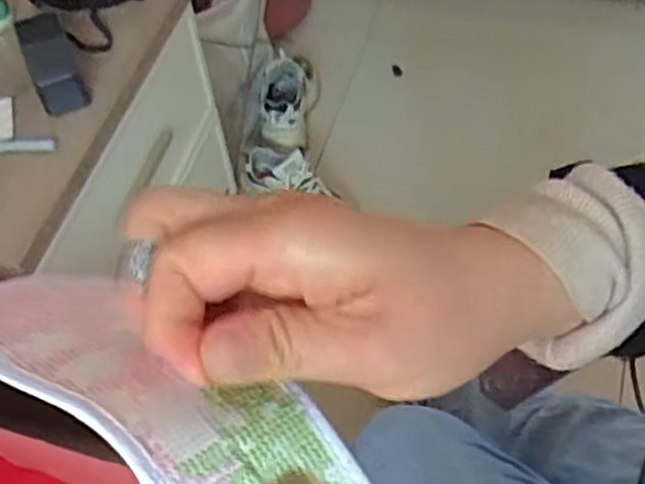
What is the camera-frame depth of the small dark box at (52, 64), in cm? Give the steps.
Opposite edges: (36, 13), (70, 113)
Actual size across the view: about 12.5 cm
Apparent size = sqrt((70 - 36)^2 + (113 - 13)^2) = 106 px
Focal length: about 780 px
Depth = focal length * actual size / apparent size = 780 * 12.5 / 106 = 92.0 cm
